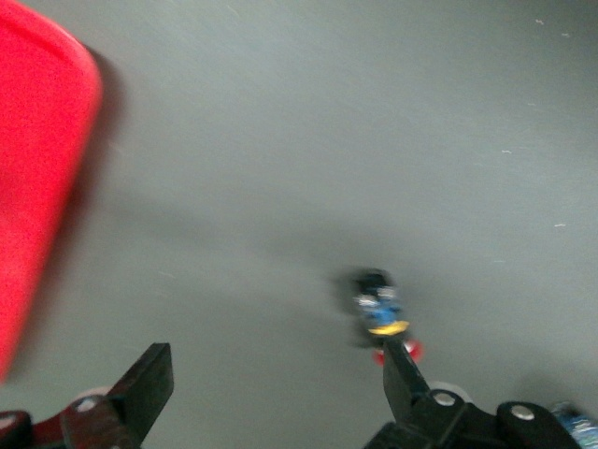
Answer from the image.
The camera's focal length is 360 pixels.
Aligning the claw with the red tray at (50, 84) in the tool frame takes 185 mm to the left and 163 mm up.
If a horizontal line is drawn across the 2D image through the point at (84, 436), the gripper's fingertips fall above it.
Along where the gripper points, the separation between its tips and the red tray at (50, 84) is 129 mm.
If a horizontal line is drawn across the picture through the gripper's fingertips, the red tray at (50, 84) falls above it.
